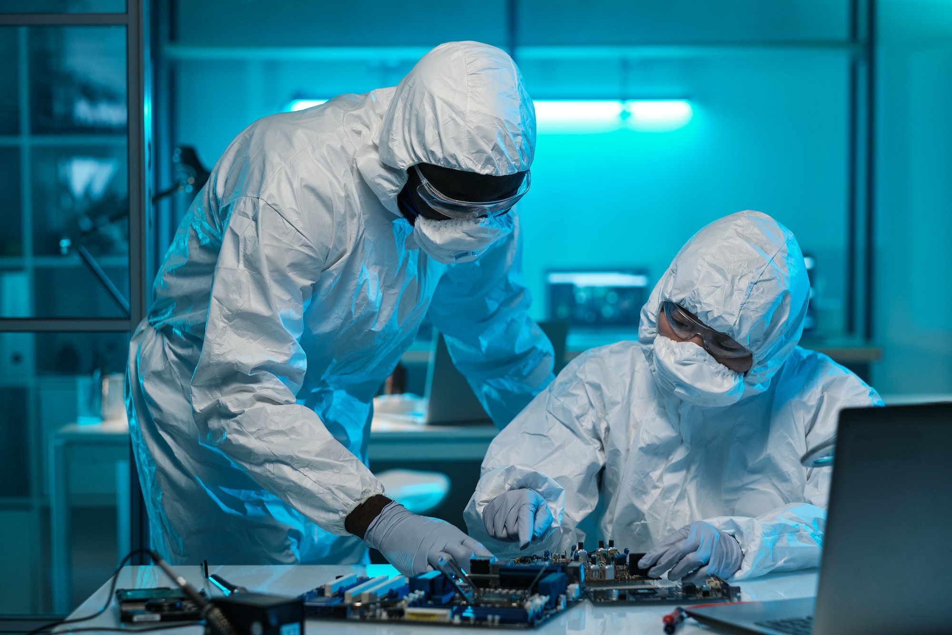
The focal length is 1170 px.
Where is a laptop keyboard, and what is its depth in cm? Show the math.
Position in the image: (790, 625)
Edge pixels: (754, 622), (812, 625)
Apparent size = √((812 − 754)² + (625 − 622)²) = 58 px
Actual size ≈ 5.7 cm
Distance from the camera = focal length × actual size ÷ apparent size = 1170 × 5.7 ÷ 58 = 115.0 cm
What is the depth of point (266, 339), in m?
1.427
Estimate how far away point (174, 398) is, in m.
1.663
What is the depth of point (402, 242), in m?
1.609
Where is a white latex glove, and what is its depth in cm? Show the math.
Position in the image: (419, 540)
Edge pixels: (366, 529), (491, 556)
Apparent size = √((491 − 366)² + (556 − 529)²) = 128 px
Actual size ≈ 14.4 cm
Distance from the camera = focal length × actual size ÷ apparent size = 1170 × 14.4 ÷ 128 = 131.6 cm
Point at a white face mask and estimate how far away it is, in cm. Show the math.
Position in the image: (460, 236)
Edge pixels: (416, 242), (511, 230)
Apparent size = √((511 − 416)² + (242 − 230)²) = 96 px
Actual size ≈ 12.2 cm
Distance from the camera = focal length × actual size ÷ apparent size = 1170 × 12.2 ÷ 96 = 148.7 cm
